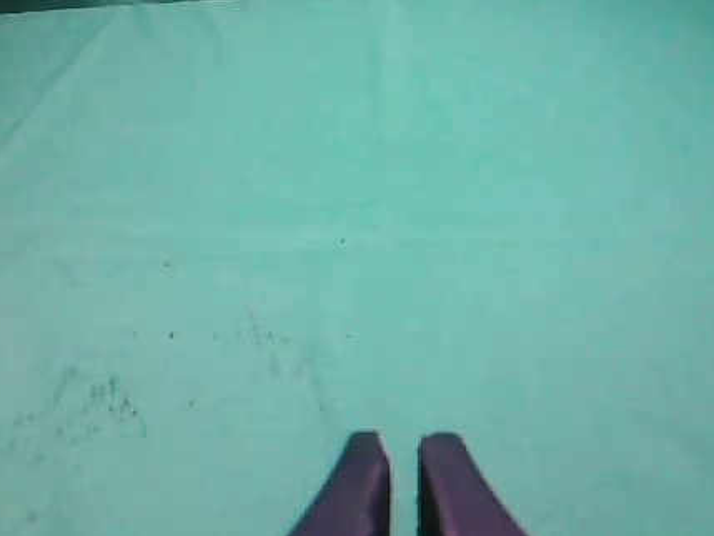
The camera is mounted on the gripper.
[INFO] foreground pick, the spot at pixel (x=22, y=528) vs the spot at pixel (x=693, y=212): the spot at pixel (x=22, y=528)
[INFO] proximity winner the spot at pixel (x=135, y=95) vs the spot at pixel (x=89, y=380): the spot at pixel (x=89, y=380)
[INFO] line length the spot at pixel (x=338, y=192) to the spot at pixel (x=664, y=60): 23.6 centimeters
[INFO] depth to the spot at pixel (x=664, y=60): 51.0 centimeters
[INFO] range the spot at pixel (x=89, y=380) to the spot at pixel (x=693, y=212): 28.6 centimeters
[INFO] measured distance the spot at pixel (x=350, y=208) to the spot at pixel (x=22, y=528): 21.0 centimeters
